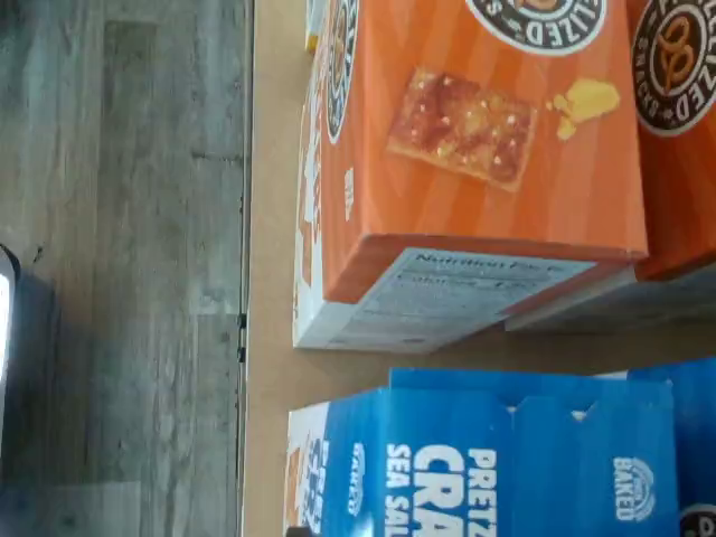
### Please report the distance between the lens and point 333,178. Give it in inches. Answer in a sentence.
In this image, the depth of point 333,178 is roughly 8.0in.

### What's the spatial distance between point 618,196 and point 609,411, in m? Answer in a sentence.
A string stretched from point 618,196 to point 609,411 would measure 0.052m.

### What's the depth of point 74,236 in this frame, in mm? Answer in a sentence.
The range from the camera to point 74,236 is 1043mm.

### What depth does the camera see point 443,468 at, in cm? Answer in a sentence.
The estimated depth of point 443,468 from the camera is 13.8cm.

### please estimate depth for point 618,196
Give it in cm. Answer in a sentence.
The camera is separated from point 618,196 by 16.4cm.

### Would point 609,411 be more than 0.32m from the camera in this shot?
No.

